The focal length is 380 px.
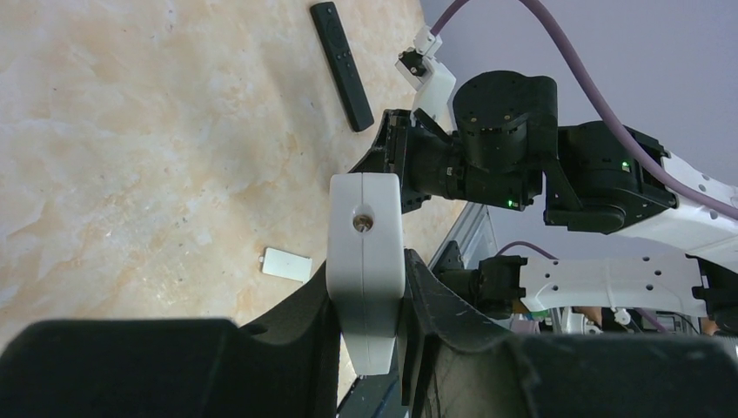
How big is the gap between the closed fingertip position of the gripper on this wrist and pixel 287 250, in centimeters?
23.8

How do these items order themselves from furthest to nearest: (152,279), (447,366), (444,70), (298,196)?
(298,196) → (444,70) → (152,279) → (447,366)

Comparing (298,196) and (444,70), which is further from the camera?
(298,196)

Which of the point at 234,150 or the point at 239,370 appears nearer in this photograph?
the point at 239,370

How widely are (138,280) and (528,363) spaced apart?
0.932 ft

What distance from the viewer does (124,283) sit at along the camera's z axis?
9.82 inches

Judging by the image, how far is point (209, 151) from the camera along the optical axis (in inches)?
12.08

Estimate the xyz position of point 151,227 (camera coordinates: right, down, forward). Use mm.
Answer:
(-159, 13, 266)

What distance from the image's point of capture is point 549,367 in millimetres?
37

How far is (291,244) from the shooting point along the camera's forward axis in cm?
37.4

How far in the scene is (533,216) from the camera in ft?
2.71

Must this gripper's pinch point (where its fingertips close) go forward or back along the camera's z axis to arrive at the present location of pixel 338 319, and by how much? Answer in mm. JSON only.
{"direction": "back", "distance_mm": 41}

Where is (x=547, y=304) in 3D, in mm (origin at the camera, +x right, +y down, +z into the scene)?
(227, 125, 493)

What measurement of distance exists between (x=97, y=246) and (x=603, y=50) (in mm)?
731

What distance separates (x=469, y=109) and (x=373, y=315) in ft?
0.65

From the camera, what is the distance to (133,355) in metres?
0.03

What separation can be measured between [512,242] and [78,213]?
0.82 meters

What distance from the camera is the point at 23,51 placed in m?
0.21

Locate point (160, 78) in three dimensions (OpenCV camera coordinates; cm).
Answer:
(-16.0, -9.7, 27.8)

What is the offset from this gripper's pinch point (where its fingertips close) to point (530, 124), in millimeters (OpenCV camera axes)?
(106, -77, 106)

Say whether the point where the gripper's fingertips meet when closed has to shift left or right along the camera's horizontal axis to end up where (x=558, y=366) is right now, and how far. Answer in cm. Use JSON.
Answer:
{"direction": "right", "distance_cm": 1.8}

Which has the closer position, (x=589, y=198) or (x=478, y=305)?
(x=589, y=198)

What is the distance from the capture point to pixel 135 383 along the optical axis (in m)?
0.03

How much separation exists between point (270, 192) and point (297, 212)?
0.127 feet

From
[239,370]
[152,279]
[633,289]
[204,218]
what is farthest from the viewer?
[633,289]

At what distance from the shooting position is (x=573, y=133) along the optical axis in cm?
30.1

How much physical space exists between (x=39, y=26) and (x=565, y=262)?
55.3 centimetres
